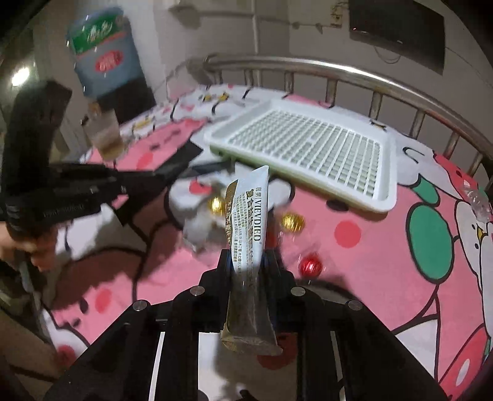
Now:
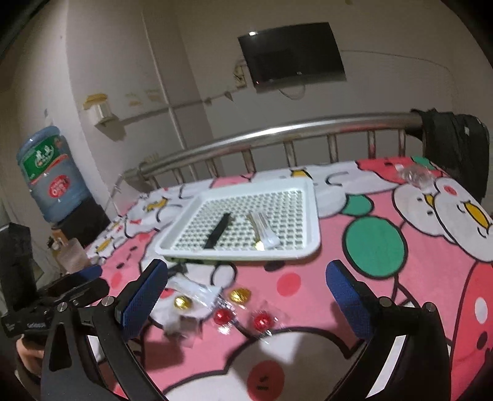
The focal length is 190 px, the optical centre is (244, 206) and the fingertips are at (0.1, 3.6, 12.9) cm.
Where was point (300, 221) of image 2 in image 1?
[375, 174]
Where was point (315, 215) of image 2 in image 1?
[394, 175]
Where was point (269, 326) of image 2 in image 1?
[317, 275]
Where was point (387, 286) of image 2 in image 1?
[428, 290]
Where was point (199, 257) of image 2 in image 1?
[254, 159]
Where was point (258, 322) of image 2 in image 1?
[305, 263]
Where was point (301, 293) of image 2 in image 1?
[358, 252]
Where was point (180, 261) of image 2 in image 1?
[230, 158]
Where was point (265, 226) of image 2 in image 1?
[336, 159]
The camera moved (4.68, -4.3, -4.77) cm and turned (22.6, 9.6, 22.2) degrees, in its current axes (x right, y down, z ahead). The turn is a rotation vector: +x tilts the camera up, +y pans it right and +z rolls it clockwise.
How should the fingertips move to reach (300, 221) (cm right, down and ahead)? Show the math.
In image 1: (375, 174)
Lens distortion: too large to triangulate
Estimated depth ≈ 34.3 cm
Right of the camera ≈ 10.5 cm
Down from the camera ≈ 2.9 cm
From the fingertips = (right, down, depth) − fingertips = (10.5, 2.9, 34.3) − (0.1, 3.6, 12.9) = (10.4, -0.7, 21.4) cm
Would closing now pinch that exact spot? no
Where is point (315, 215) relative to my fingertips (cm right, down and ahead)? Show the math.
In image 1: (394, 175)
Lens distortion: too large to triangulate
Estimated depth ≈ 31.0 cm
Right of the camera ≈ 12.1 cm
Down from the camera ≈ 1.6 cm
From the fingertips = (right, down, depth) − fingertips = (12.1, 1.6, 31.0) − (0.1, 3.6, 12.9) = (12.0, -2.0, 18.1) cm
Would closing now pinch that exact spot? no
